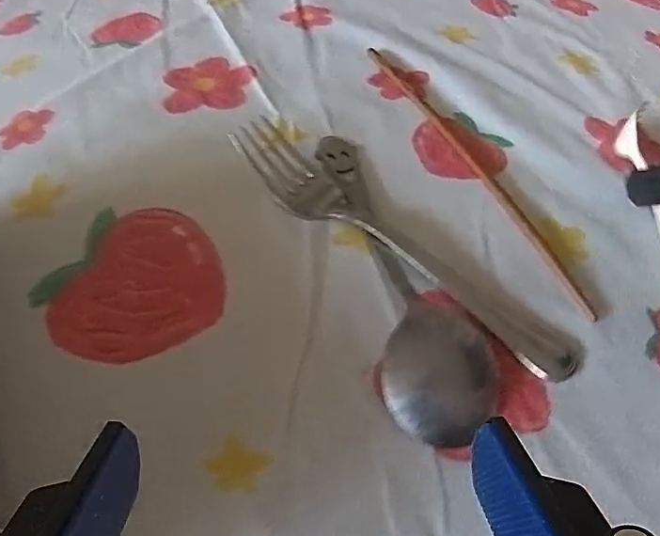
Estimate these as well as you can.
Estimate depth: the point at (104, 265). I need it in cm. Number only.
23.1
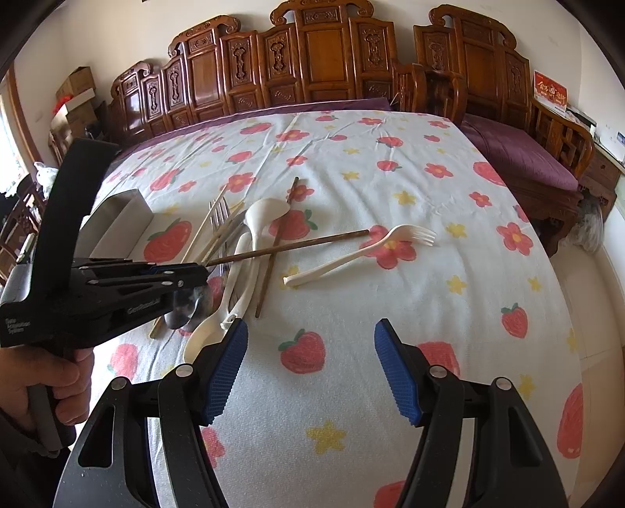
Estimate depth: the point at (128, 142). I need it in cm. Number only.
127.8
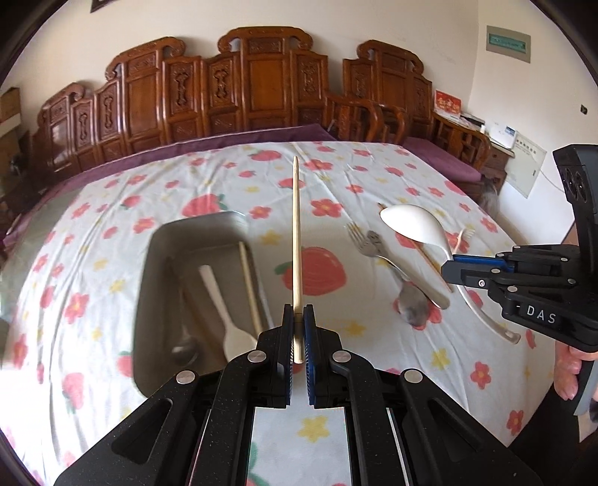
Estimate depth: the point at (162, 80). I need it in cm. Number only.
79.2
